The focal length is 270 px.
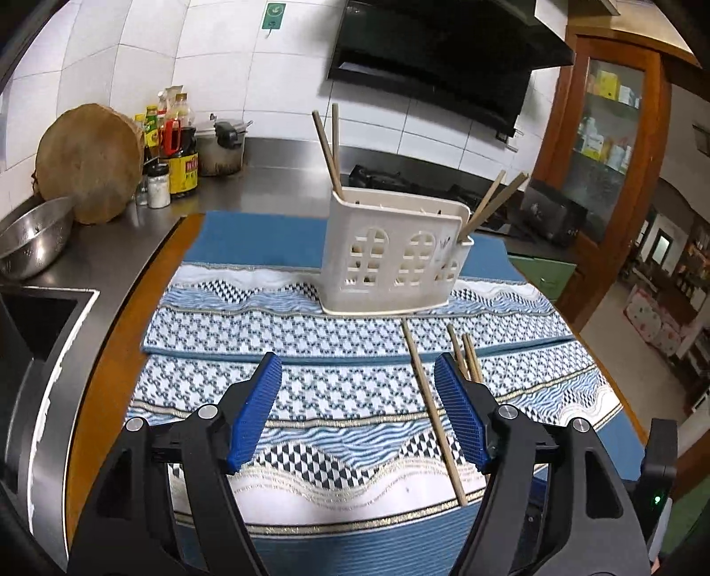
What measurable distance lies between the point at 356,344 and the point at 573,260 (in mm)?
1242

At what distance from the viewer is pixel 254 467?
0.573 feet

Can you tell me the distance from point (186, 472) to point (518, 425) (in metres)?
0.092

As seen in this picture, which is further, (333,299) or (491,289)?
(491,289)

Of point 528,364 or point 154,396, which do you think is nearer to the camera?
point 154,396

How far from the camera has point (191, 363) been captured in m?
0.235

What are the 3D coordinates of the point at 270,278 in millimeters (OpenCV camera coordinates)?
(-123, -12, 371)

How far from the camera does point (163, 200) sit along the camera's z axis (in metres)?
0.538

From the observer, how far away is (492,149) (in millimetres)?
1137

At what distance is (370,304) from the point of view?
0.345 meters

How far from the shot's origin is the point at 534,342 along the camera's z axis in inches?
14.31

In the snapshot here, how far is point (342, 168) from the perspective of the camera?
1048 mm

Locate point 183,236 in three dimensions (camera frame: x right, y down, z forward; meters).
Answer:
(-0.333, -0.096, 0.438)

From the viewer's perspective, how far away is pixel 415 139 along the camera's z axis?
1.052 metres

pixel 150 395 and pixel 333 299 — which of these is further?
pixel 333 299

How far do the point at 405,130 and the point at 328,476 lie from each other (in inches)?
47.05

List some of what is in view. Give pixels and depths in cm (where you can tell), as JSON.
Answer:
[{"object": "lidded pot", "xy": [221, 150], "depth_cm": 71.3}, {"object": "round wooden chopping block", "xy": [89, 163]}, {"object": "steel bowl", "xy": [31, 234]}, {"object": "desk", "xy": [266, 177], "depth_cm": 85.1}]

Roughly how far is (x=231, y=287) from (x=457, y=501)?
358 millimetres
